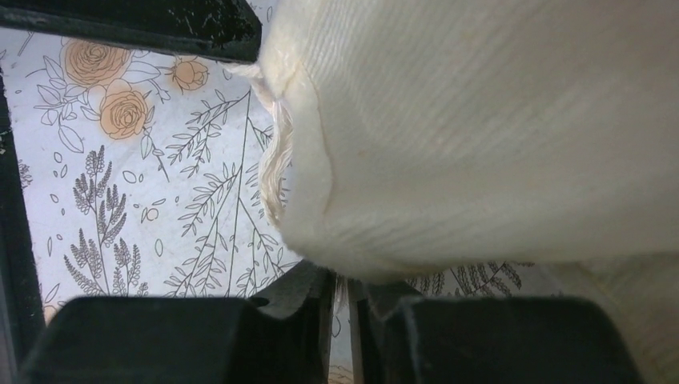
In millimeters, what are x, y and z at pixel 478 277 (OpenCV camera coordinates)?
(57, 34, 146)

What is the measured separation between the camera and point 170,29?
89 millimetres

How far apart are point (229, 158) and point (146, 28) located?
3.34 inches

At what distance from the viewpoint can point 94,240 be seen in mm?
166

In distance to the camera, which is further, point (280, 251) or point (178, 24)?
point (280, 251)

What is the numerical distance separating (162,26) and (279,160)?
79 mm

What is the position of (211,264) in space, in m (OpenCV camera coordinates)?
(-0.060, 0.031, 0.158)

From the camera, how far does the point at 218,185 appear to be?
6.49 inches

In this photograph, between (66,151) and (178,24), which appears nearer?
(178,24)

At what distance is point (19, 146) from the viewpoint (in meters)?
0.180

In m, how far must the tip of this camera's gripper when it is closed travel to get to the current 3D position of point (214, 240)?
0.059

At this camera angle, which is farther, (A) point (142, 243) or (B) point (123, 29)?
(A) point (142, 243)

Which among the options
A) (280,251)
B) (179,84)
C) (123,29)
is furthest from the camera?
(179,84)

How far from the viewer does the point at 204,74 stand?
0.177 metres

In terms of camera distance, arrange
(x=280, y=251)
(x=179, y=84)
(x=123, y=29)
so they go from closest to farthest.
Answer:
(x=123, y=29)
(x=280, y=251)
(x=179, y=84)

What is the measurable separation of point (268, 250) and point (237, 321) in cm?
12.0

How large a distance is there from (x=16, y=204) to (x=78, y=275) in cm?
7.1

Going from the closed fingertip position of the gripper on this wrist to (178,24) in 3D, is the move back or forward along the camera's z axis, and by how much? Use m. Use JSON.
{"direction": "back", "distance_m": 0.059}

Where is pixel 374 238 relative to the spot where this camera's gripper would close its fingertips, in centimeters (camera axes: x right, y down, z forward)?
(0.8, -0.8, -6.5)

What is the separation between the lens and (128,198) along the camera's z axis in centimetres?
16.8

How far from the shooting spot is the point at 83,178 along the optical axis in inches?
6.80

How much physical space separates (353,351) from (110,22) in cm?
13.4

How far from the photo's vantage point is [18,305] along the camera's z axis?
0.174m

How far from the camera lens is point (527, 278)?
14.4 centimetres

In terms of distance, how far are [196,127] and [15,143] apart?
100 millimetres

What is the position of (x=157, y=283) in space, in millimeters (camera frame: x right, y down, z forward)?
(-86, 41, 159)

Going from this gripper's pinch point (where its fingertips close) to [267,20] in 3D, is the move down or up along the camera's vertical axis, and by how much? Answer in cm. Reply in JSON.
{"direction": "up", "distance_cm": 11.0}
